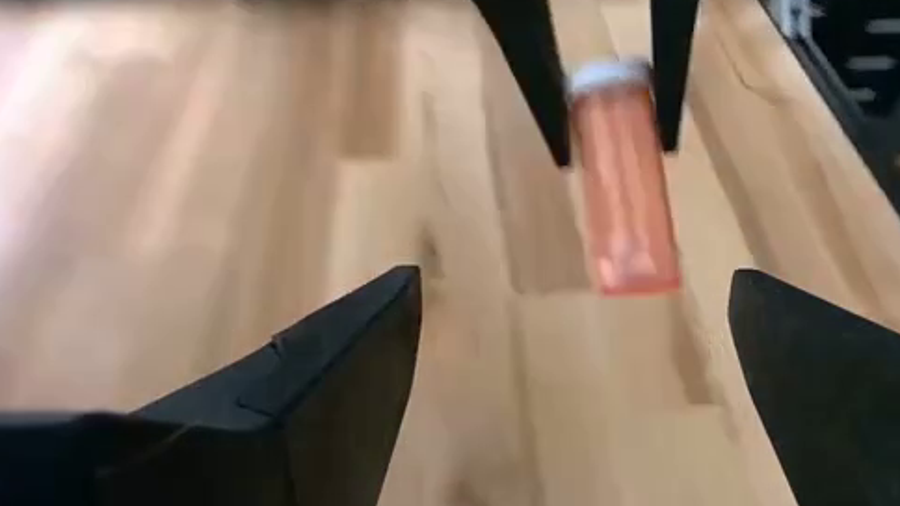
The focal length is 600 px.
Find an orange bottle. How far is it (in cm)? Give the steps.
Position in the image: (631, 227)
Edges: (584, 183), (663, 172)
Apparent size = sqrt((663 - 584)^2 + (183 - 172)^2) = 80 px
Actual size: about 2.3 cm
Depth = focal length * actual size / apparent size = 600 * 2.3 / 80 = 17.2 cm
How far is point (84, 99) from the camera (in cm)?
38.9
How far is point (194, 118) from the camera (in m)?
0.38
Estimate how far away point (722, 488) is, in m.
0.24
